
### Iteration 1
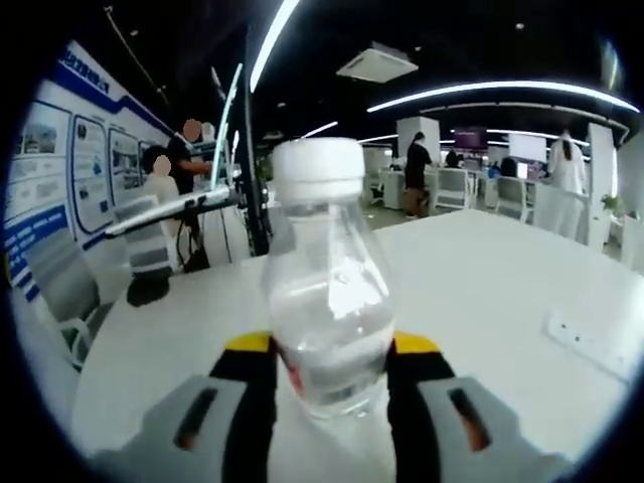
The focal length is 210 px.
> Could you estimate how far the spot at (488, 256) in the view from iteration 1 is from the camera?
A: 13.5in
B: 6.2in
A
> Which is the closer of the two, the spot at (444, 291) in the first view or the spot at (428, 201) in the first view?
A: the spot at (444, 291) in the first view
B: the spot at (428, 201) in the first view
A

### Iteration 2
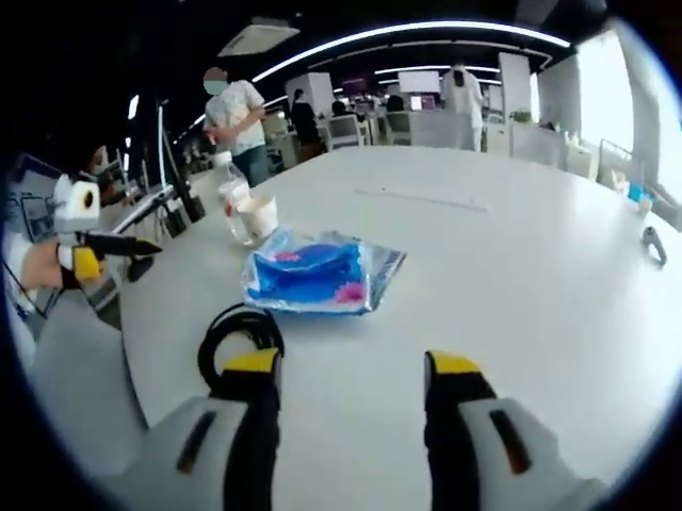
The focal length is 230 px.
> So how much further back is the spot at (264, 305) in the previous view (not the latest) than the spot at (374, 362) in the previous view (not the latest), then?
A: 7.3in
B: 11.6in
A

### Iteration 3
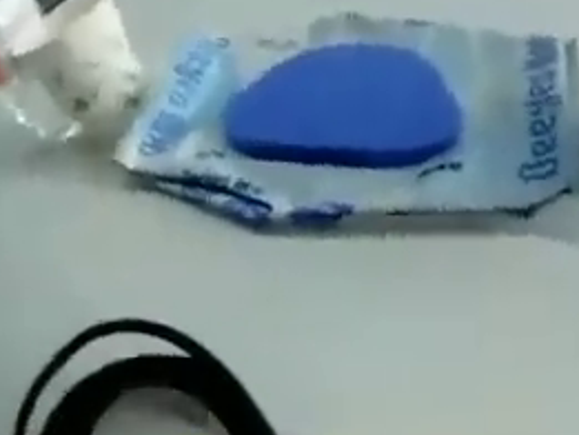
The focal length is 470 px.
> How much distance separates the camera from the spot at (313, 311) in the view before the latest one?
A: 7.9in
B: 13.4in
A
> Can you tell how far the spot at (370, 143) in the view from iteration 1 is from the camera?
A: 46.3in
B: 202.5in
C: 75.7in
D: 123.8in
B
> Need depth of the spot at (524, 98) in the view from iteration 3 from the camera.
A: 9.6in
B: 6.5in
B
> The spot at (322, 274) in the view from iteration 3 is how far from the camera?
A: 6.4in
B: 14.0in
A
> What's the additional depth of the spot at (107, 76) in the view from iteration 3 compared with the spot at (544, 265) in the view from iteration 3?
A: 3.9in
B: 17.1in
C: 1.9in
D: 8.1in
A
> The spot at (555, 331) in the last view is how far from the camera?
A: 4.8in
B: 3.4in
A
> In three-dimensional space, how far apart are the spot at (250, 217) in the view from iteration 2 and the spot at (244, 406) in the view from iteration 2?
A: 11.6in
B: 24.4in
A
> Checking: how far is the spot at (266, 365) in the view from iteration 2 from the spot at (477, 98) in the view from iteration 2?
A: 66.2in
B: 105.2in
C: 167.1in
B
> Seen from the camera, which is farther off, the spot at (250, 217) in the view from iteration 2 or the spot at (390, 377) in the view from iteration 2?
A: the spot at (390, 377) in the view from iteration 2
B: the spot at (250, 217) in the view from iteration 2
B
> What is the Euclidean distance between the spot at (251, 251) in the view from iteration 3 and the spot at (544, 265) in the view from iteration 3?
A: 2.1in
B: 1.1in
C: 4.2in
C
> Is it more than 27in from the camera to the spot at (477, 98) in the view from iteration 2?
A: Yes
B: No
A
